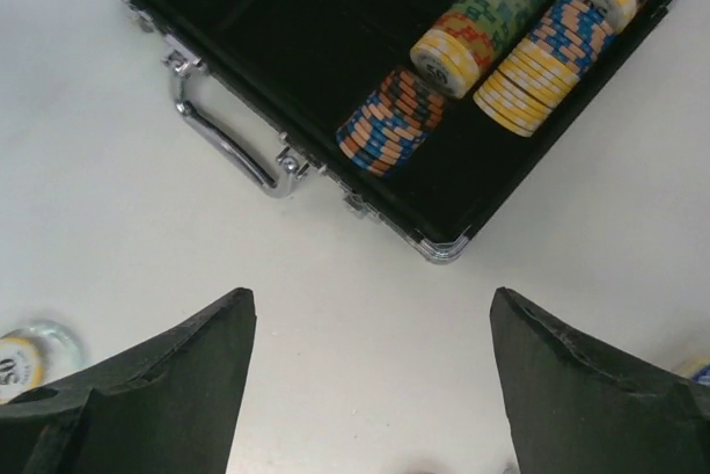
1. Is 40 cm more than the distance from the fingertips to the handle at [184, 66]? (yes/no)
Yes
